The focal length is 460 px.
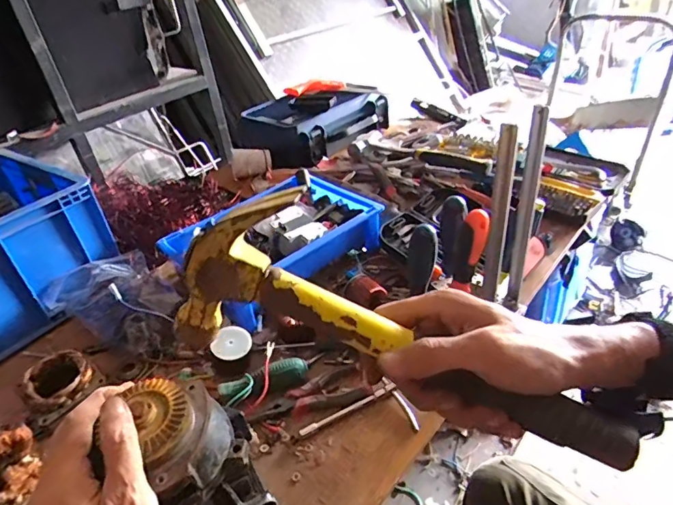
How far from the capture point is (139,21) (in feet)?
3.635

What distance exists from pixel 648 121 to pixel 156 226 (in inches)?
82.99

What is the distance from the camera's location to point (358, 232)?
2.470 ft

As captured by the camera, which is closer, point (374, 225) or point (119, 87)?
point (374, 225)

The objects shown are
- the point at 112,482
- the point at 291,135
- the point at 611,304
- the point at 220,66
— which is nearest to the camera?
the point at 112,482

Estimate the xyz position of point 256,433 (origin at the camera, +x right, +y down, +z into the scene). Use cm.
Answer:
(-9.3, 20.9, 53.6)

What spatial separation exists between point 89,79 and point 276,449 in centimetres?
93.2

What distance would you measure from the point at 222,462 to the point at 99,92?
1010 mm

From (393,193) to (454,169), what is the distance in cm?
13.2

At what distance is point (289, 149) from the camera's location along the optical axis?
112.5 cm

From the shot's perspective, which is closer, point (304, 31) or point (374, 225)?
point (374, 225)

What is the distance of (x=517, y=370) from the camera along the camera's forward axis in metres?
0.267

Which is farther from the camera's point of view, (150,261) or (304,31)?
(304,31)

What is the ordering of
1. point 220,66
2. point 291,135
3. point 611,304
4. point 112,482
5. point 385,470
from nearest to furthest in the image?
point 112,482, point 385,470, point 291,135, point 611,304, point 220,66

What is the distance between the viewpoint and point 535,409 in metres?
0.285

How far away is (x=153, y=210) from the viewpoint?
81.6cm

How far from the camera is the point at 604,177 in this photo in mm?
887

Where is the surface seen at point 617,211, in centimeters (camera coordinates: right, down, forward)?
(113.8, -16.5, 187.3)

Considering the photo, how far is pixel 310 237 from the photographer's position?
69.5cm

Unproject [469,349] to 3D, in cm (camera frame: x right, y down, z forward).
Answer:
(7.6, 5.5, 26.3)

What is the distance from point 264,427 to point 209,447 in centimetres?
23.2

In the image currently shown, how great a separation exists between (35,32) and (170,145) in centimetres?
57.7

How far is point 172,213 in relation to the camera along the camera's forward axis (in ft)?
2.702
